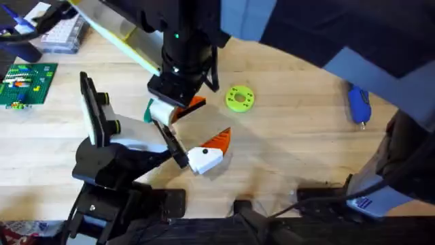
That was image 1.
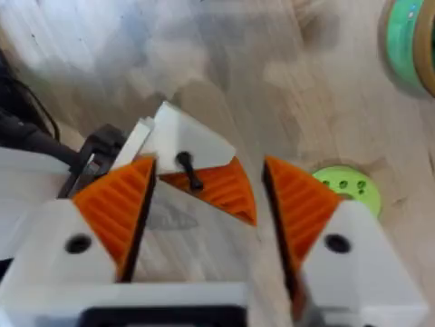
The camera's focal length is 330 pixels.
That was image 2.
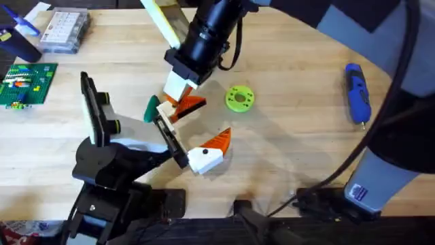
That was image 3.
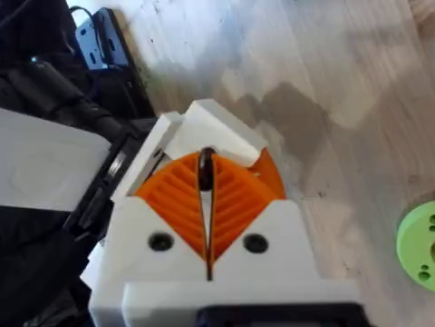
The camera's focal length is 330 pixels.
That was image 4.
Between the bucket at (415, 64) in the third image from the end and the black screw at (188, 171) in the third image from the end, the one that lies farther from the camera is the bucket.
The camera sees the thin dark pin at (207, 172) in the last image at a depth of 187 millimeters.
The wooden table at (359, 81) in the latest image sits 306 millimeters from the camera.
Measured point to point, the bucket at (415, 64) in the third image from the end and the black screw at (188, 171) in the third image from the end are 203 millimeters apart.
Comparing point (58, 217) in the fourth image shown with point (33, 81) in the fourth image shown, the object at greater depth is point (58, 217) in the fourth image shown.
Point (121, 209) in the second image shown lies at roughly 136 millimeters from the camera.
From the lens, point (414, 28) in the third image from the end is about 257 millimeters away.
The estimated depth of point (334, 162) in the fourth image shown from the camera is 339 millimeters.
